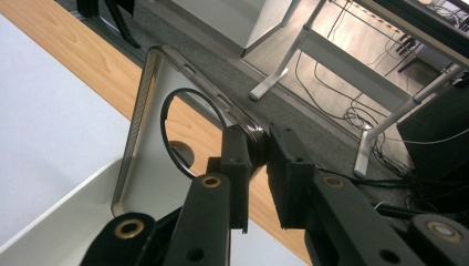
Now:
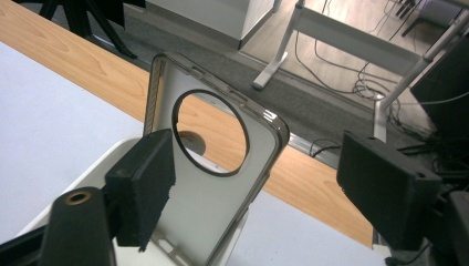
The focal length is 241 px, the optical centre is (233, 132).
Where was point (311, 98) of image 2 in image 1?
[303, 117]
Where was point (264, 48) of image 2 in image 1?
[267, 60]
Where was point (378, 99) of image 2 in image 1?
[366, 129]
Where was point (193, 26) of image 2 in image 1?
[201, 26]
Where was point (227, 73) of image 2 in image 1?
[226, 79]
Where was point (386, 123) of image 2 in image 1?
[369, 154]
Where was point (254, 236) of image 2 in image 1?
hidden
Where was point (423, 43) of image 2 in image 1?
[416, 82]
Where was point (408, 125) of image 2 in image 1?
[389, 159]
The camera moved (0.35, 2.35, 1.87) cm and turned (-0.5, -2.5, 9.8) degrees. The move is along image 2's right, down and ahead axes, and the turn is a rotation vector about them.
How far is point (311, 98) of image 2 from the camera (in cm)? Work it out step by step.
Match in image 1: (303, 117)
Lens distortion: small
With the camera's turn undone = (303, 117) rotated by (0.5, 2.5, -9.8) degrees = (311, 102)
Shift in y = 102 - 98 = 4 px, too small to triangulate
Depth: about 150.6 cm
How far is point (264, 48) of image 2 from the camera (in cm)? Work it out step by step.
Match in image 1: (267, 60)
Lens distortion: small
With the camera's turn undone = (267, 60) rotated by (0.5, 2.5, -9.8) degrees = (265, 52)
Shift in y = 52 - 48 = 4 px, too small to triangulate
Depth: about 180.2 cm
